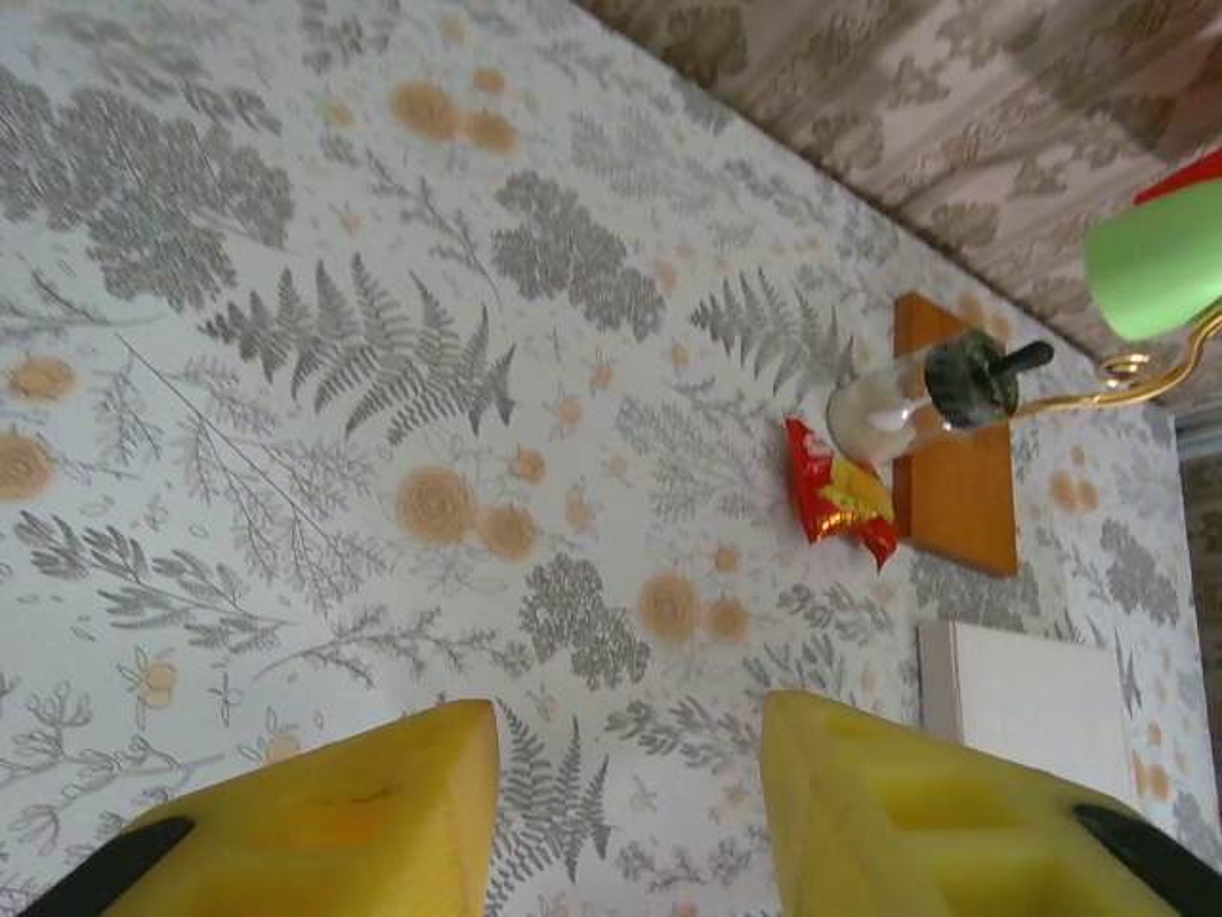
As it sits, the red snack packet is 1.6 inches tall.
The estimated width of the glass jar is 2.3 inches.
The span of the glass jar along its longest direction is 5.9 inches.
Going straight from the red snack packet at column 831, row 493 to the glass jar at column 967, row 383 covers 4.1 inches.
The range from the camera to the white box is 21.1 inches.
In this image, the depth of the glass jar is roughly 17.8 inches.
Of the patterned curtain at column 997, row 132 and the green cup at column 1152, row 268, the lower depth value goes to the green cup.
